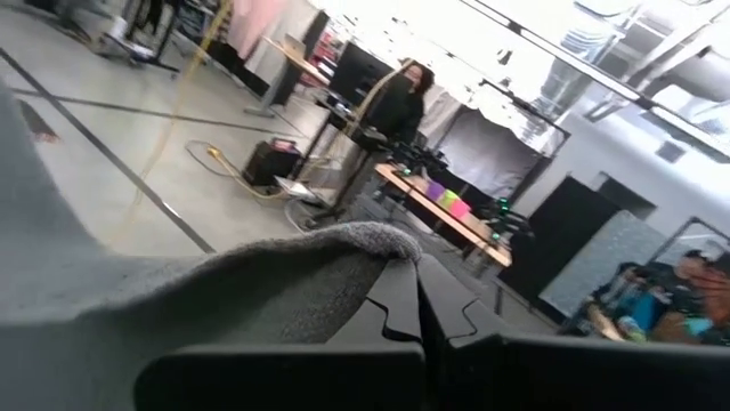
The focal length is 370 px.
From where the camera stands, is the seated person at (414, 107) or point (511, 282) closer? seated person at (414, 107)
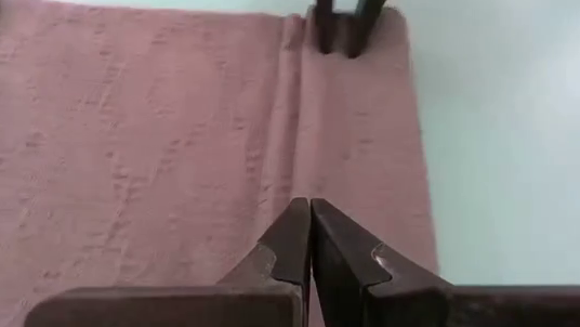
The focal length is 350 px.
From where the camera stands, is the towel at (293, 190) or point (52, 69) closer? towel at (293, 190)
